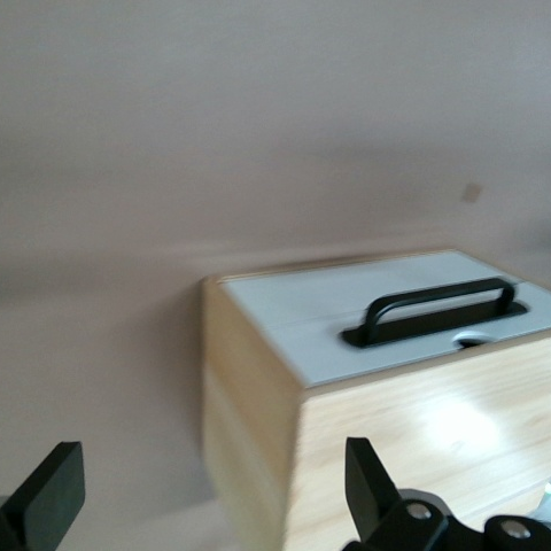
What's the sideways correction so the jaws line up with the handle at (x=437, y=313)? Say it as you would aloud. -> Eighteen centimetres to the right.
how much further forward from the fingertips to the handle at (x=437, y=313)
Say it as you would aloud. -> Twenty-two centimetres.
